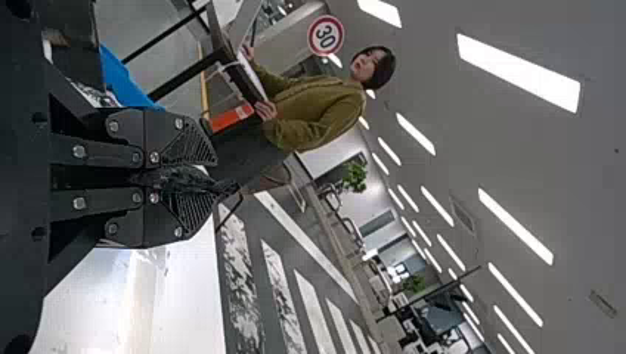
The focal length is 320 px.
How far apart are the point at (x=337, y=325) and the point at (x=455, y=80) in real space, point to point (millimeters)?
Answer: 3447 mm.
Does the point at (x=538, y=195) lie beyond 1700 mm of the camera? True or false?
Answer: True.
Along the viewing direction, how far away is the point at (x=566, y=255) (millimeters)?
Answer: 3491 mm.
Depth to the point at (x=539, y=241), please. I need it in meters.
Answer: 3.793 m.
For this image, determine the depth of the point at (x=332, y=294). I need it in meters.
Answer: 5.088 m.
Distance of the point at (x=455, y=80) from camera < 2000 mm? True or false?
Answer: False.
